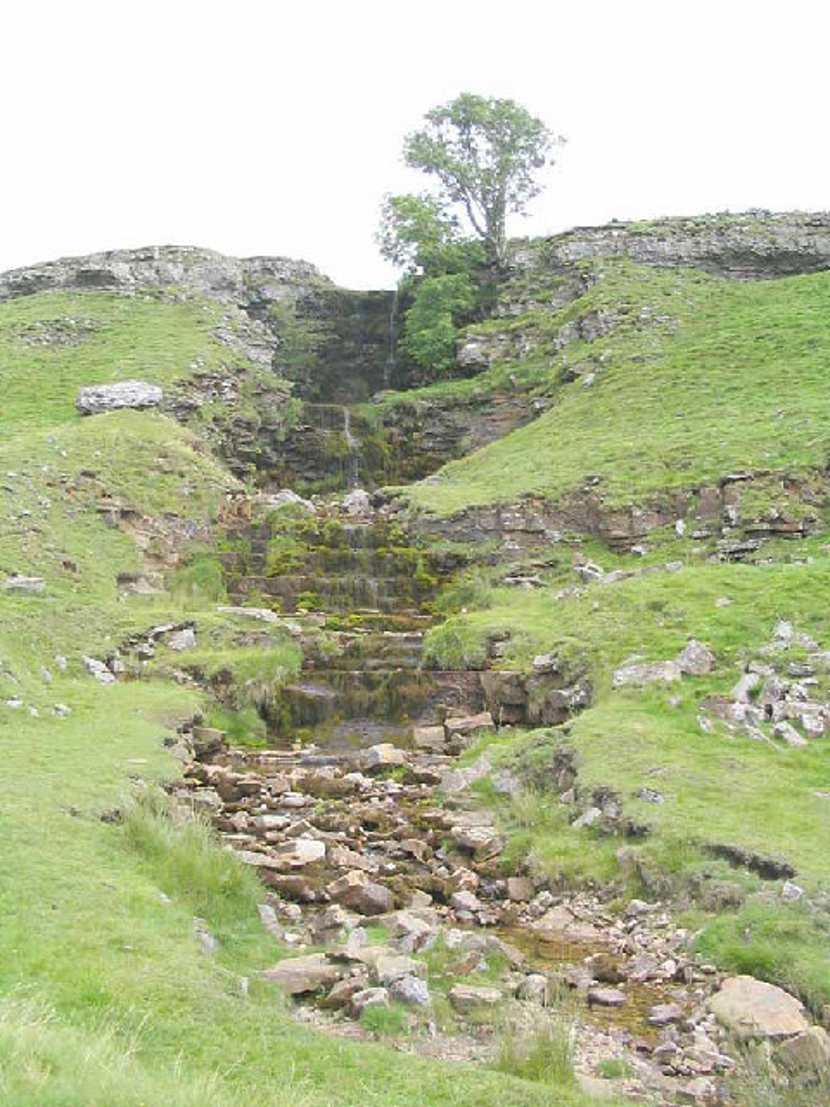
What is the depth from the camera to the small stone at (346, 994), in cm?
707.8
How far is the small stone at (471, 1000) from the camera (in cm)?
718.4
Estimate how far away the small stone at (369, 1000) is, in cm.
692.2
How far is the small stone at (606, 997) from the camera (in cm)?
764.8
